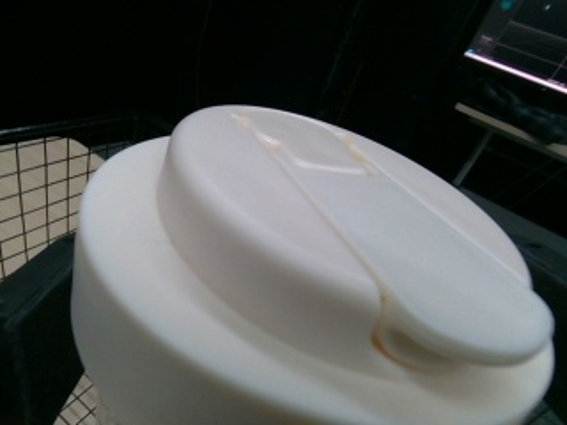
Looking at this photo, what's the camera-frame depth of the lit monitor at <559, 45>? About 1.46 m.
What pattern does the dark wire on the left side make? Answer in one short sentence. The wires cross to make a grid of small openings.
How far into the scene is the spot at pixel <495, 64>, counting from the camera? About 1.54 m.
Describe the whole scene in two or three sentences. A white plastic lid with a raised top and a long flap fills most of the view, seen from close up. Behind it the surroundings are mostly black, with dark wire mesh on the left. Part of a lit screen shows in the top right corner.
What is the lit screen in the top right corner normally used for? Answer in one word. Viewing
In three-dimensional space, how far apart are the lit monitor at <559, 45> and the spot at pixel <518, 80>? About 0.16 m.
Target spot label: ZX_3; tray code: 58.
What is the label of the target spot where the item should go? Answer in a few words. Target spot ZX_3
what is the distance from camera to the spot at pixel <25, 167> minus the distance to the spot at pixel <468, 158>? About -1.30 m.
